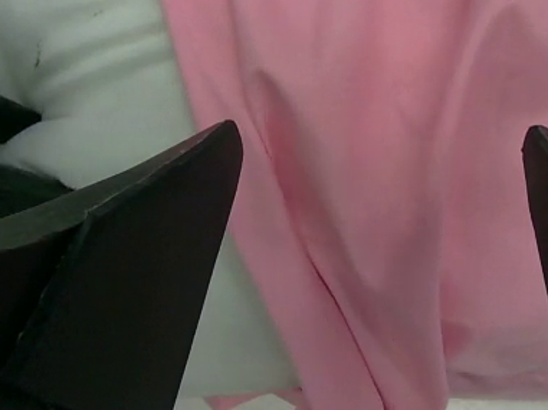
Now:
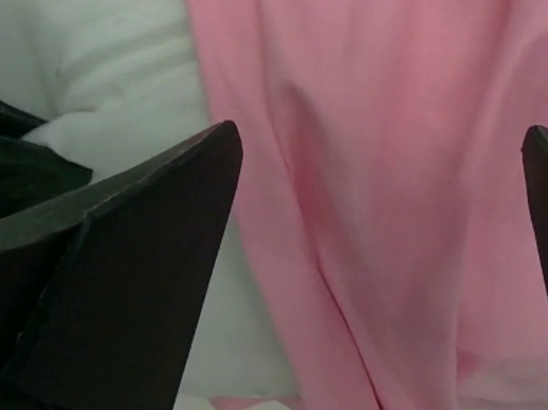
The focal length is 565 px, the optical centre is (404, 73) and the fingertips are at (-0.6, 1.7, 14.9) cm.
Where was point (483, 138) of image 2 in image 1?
[454, 115]
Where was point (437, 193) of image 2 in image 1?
[412, 172]
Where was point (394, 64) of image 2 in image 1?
[363, 51]
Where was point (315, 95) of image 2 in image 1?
[289, 86]
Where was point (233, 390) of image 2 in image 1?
[228, 387]
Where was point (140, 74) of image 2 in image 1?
[119, 69]
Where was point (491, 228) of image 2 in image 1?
[466, 203]
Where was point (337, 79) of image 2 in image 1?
[309, 69]
